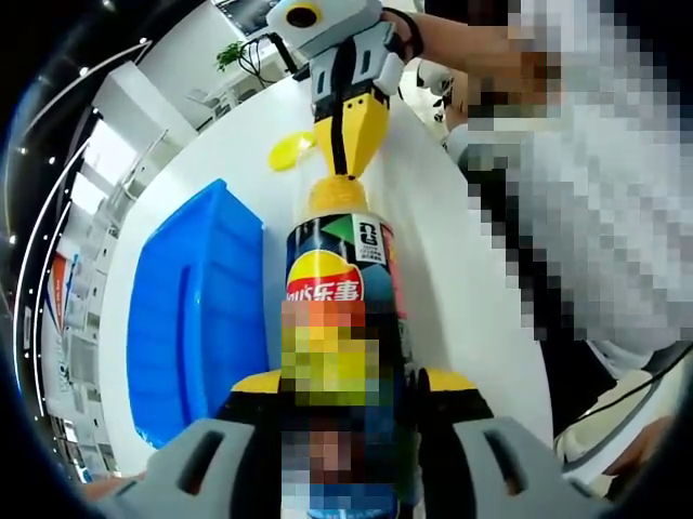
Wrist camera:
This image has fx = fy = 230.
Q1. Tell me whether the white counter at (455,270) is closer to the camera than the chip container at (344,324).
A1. No

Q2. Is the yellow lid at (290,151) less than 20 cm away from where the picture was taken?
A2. No

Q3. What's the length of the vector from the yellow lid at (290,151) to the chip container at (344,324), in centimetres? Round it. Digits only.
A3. 25

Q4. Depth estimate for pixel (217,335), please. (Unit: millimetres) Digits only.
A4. 119

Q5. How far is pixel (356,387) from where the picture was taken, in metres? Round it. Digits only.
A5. 0.08

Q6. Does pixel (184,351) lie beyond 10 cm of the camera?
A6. Yes

